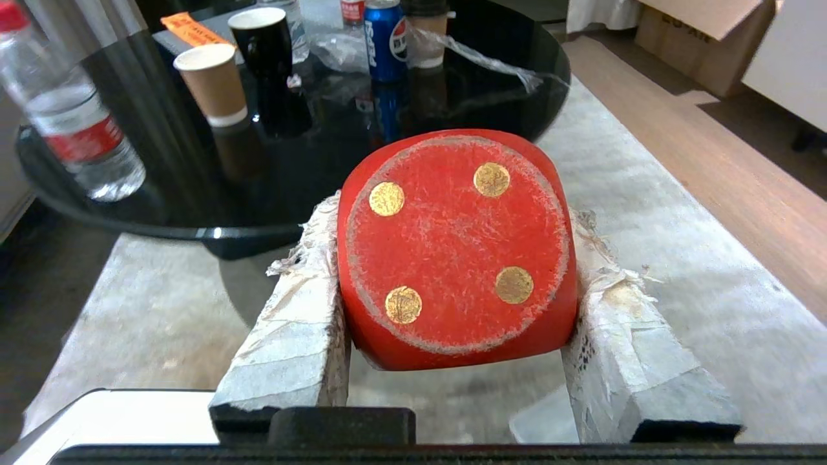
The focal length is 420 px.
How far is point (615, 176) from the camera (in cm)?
116.5
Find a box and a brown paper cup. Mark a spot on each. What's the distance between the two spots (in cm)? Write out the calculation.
Box: at (701, 34), depth ≈ 144.7 cm
Brown paper cup: at (205, 63), depth ≈ 55.7 cm
Difference in the image plane ≈ 139.4 cm
Depth difference = 144.7 − 55.7 = 89.0 cm
Total distance = √(difference in the image plane² + depth difference²) = √(139.4² + 89.0²) = 165.4 cm
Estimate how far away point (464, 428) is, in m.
0.716
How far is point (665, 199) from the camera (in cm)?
109.2
